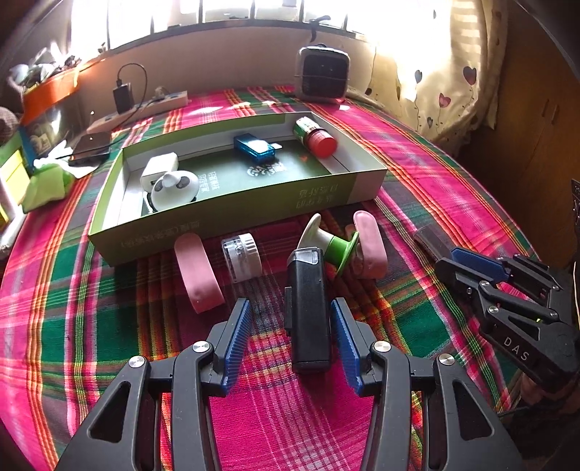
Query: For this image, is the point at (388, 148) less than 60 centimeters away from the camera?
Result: yes
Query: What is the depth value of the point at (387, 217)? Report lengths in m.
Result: 0.19 meters
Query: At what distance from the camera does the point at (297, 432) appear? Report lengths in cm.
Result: 8 centimeters
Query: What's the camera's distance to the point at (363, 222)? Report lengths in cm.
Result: 15 centimeters
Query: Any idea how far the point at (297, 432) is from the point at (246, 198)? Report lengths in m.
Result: 0.14 meters
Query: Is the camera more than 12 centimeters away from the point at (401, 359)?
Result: no
